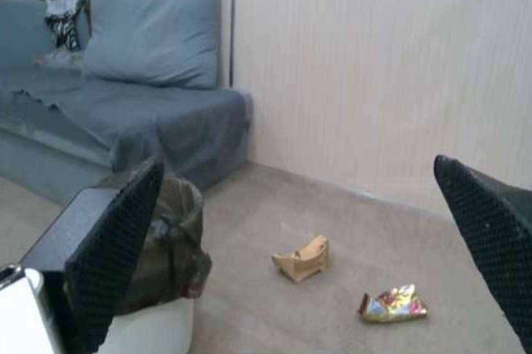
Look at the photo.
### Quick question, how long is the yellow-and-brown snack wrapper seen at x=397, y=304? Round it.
roughly 17 centimetres

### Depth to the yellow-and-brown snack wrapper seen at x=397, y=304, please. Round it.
roughly 79 centimetres

